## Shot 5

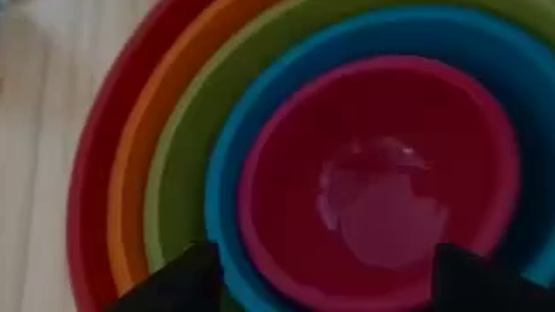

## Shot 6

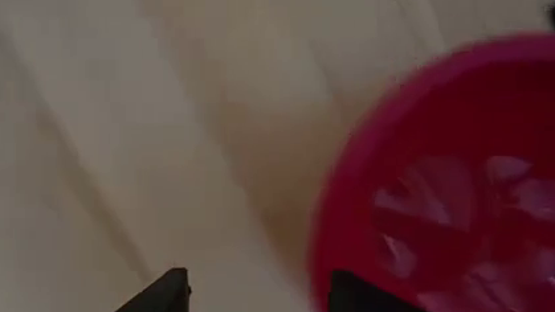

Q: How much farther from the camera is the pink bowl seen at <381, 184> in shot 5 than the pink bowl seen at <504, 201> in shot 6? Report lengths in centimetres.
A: 12.4 cm
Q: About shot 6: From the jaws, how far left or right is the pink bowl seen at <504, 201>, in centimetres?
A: 6.7 cm to the right
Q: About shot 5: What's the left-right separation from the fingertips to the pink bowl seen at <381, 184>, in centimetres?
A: 2.9 cm to the right
